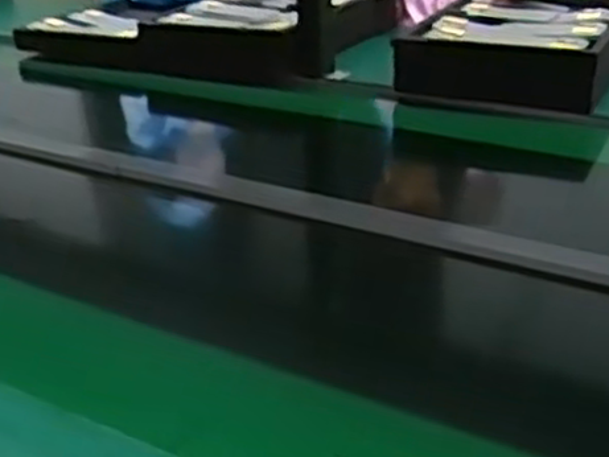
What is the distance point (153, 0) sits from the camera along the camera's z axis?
6.439 feet

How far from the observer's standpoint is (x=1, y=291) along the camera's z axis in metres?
0.986

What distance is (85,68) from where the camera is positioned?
5.707 feet

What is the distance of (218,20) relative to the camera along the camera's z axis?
1675 mm

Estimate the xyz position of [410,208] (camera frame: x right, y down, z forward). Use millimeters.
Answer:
(234, -43, 2037)

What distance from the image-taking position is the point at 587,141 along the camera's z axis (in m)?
1.371

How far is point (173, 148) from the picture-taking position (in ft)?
7.767

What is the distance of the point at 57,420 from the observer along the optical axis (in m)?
0.670

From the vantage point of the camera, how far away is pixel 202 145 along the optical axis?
2354mm

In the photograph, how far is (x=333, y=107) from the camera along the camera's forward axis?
1.519 m
